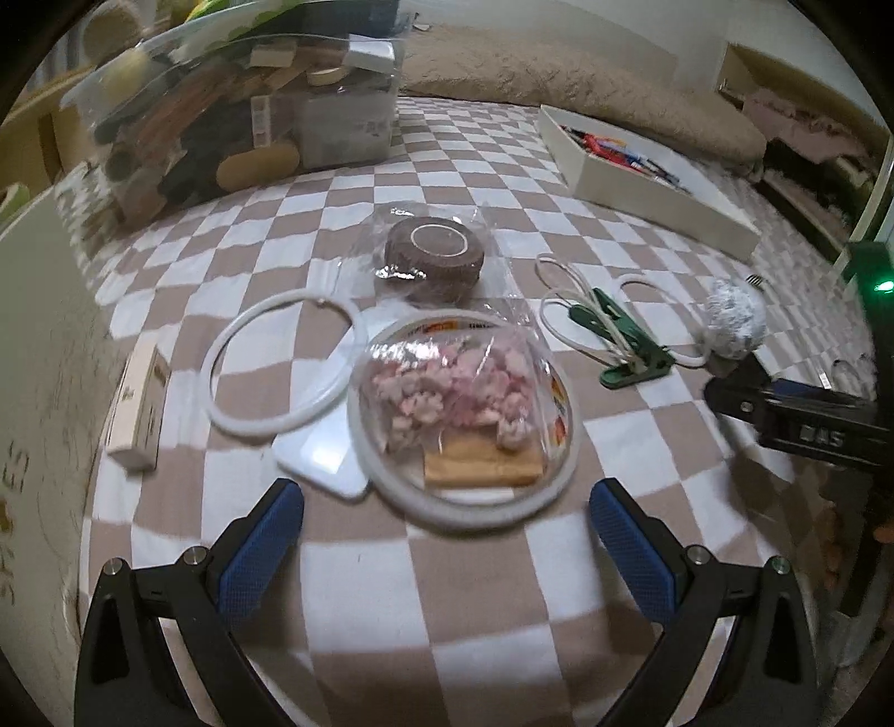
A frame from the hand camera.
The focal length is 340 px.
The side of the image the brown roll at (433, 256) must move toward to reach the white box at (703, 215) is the right.
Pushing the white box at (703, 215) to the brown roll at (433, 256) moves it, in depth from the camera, closer
